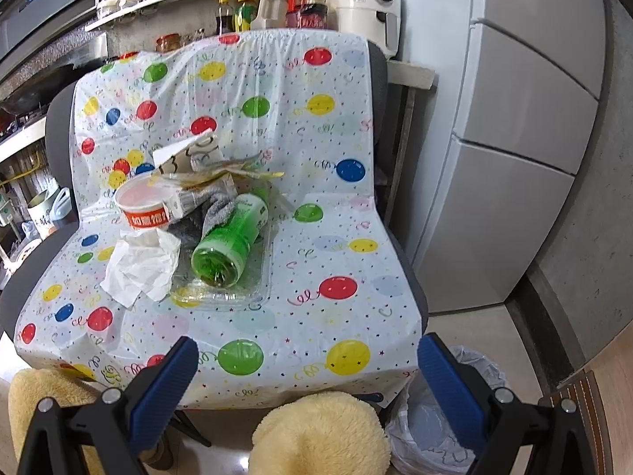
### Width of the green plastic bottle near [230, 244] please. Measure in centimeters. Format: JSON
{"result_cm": 5.6}

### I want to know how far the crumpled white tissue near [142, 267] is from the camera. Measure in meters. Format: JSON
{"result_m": 0.338}

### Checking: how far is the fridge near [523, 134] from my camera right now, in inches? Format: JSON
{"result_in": 16.2}

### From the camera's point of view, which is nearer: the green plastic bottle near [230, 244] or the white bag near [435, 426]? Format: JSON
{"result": "green plastic bottle"}

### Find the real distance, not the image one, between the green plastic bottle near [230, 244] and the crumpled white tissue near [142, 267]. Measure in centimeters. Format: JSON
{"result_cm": 14.5}

